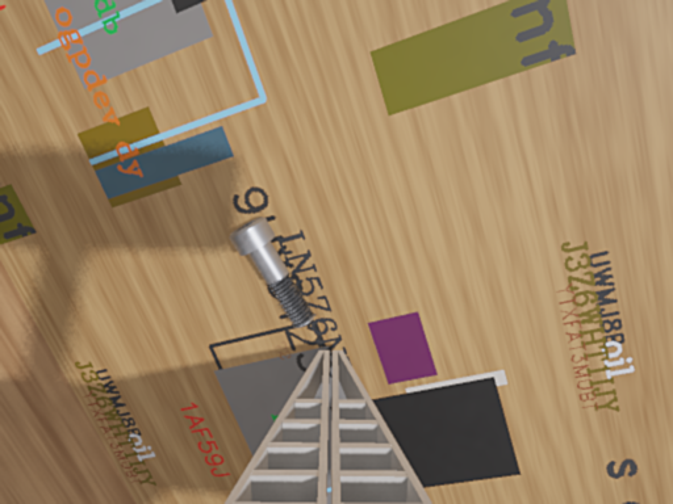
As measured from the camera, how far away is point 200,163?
0.151m

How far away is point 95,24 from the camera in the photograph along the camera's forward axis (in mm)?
141

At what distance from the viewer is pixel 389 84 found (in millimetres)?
135

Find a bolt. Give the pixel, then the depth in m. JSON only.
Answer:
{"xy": [272, 268], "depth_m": 0.148}

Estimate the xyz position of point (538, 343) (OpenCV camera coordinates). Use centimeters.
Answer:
(6.3, 2.8, 15.3)

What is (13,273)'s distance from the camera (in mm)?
175

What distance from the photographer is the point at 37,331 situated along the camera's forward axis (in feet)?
0.600

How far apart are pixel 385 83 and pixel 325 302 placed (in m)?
0.070

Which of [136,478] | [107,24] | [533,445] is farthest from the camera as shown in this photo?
[136,478]

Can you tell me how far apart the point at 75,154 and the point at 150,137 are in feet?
0.088

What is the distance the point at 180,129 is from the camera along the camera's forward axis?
0.148 meters

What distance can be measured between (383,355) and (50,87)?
0.133m

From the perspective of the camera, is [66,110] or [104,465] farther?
[104,465]

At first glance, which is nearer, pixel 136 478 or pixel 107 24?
pixel 107 24

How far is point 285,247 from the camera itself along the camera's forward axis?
156mm

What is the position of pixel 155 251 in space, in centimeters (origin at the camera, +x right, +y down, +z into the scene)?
(-6.0, 0.0, 16.3)

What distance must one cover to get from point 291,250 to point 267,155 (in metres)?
0.030

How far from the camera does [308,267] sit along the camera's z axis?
6.17 inches
